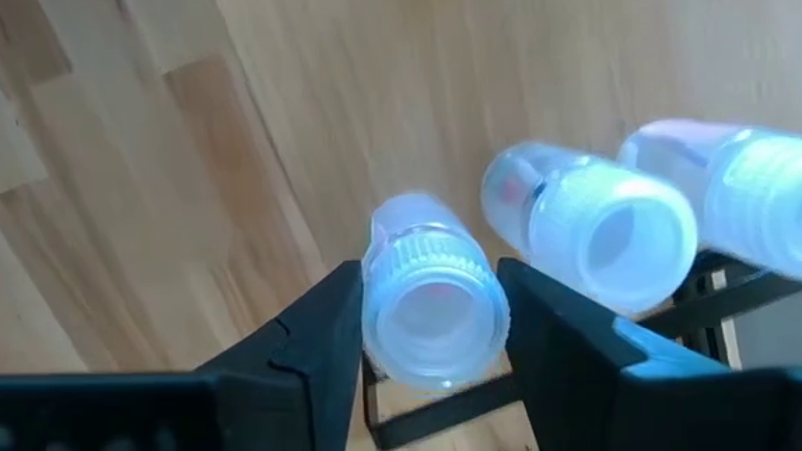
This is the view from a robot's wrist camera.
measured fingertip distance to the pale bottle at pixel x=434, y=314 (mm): 14
